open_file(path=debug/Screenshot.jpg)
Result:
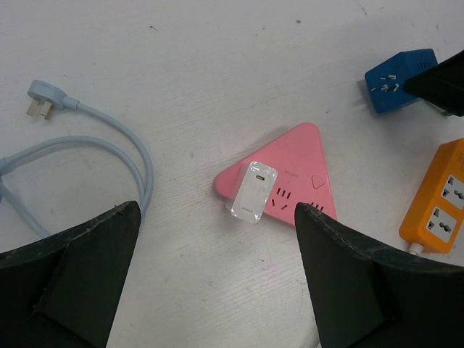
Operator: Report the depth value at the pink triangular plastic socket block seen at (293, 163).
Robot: About 12.7 inches.
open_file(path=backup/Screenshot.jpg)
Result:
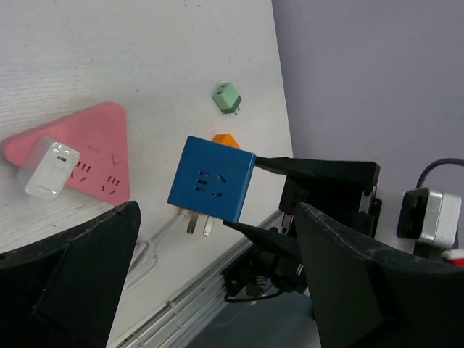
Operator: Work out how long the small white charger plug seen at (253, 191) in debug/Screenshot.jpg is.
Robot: Estimated 2.1 inches.
